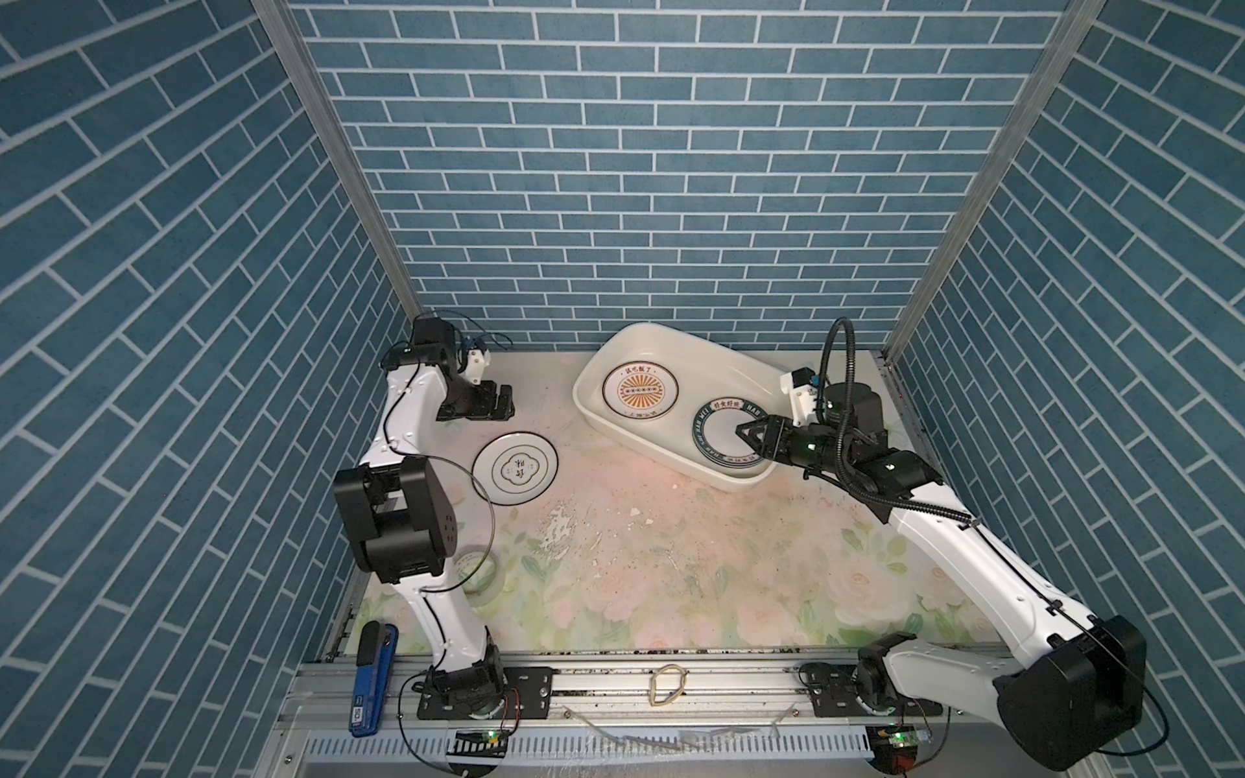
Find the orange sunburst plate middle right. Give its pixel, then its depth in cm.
(636, 390), 113.7 cm
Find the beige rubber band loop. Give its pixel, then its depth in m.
(653, 700), 0.738 m
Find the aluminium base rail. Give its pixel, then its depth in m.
(316, 698), 0.758 m
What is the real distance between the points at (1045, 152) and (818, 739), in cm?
101.7
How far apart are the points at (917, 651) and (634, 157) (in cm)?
90.2
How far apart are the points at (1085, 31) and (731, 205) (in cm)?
57.3
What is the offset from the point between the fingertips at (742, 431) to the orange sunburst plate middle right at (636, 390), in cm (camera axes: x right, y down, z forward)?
-18.2, -7.1, 35.3
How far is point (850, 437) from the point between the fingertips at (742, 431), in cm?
21.9
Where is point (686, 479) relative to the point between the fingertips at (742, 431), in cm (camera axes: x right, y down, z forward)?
-7.5, 11.6, 21.4
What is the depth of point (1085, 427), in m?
0.723
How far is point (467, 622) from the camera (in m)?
0.631
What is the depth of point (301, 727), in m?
0.727
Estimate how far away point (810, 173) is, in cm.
91.4
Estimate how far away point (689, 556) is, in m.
0.897
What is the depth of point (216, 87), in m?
0.626
